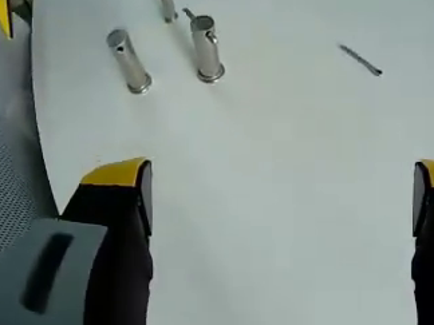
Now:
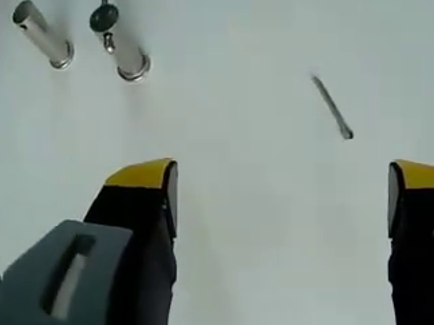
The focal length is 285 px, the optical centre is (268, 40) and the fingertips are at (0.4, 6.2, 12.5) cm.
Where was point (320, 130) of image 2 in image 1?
[359, 76]
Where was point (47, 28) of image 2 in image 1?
[134, 54]
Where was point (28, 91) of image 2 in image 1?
[114, 118]
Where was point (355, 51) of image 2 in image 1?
[360, 25]
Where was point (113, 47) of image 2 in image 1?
[211, 44]
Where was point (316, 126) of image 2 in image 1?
[356, 73]
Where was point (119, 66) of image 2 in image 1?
[202, 71]
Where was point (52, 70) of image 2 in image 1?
[134, 95]
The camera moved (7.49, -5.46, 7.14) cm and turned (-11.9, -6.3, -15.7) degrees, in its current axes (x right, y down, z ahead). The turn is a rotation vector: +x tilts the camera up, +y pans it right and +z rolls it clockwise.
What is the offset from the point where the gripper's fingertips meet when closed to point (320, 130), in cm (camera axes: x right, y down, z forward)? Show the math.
In image 1: (359, 76)
Lens distortion: small
With the camera's turn undone = (359, 76) rotated by (11.9, 6.3, 15.7) degrees = (388, 46)
Shift in y = 46 - 130 = -84 px
Pixels from centre = 46 - 40 = 6 px
Depth = (focal length * move down - pixels from centre * move ahead) / shift = (285 * (-5.46) - 6 * 7.14) / (-84) = (-1556.1 - 42.84) / (-84) = -1598.94 / (-84) = 19.0 cm
Right of the camera ~ 3.7 cm
Down from the camera ~ 6.3 cm
From the fingertips = (right, down, depth) - fingertips = (3.7, 6.3, 19.0) - (0.4, 6.2, 12.5) = (3.3, 0.1, 6.5) cm
Would closing now pinch that exact spot? no
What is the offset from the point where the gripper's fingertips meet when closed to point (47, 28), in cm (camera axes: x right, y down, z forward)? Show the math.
In image 1: (134, 54)
Lens distortion: too large to triangulate
Depth by eye ~ 15.9 cm
Right of the camera ~ -15.8 cm
Down from the camera ~ -0.8 cm
From the fingertips = (right, down, depth) - fingertips = (-15.8, -0.8, 15.9) - (0.4, 6.2, 12.5) = (-16.2, -7.0, 3.4) cm
Would closing now pinch that exact spot? no
